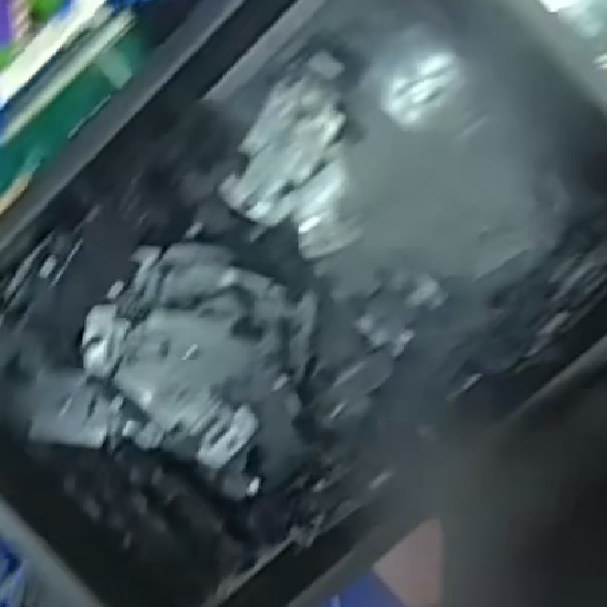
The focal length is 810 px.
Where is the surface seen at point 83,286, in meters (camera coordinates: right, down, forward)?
(-0.149, -0.011, 0.537)

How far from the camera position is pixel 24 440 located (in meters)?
0.557

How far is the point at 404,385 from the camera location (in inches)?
21.98

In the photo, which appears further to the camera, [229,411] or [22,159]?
[22,159]

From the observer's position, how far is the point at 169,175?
21.08 inches

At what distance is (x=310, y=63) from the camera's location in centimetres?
55.3

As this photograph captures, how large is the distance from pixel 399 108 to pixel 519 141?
0.081 metres

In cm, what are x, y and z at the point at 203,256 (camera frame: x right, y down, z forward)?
(-6.7, -3.0, 53.4)

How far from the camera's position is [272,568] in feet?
1.990

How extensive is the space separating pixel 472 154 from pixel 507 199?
0.038m

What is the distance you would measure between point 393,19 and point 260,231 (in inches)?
6.37

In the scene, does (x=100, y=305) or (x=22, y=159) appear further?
(x=22, y=159)

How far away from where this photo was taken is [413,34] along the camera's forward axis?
56.0cm

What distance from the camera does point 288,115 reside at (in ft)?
1.783

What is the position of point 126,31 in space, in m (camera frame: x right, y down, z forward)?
(-0.123, -0.184, 0.564)

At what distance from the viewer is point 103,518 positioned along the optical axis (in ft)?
1.898

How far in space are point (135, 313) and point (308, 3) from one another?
23.1 centimetres

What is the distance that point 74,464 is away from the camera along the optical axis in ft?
1.860

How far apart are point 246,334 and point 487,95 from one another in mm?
223

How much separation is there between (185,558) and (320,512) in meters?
0.104
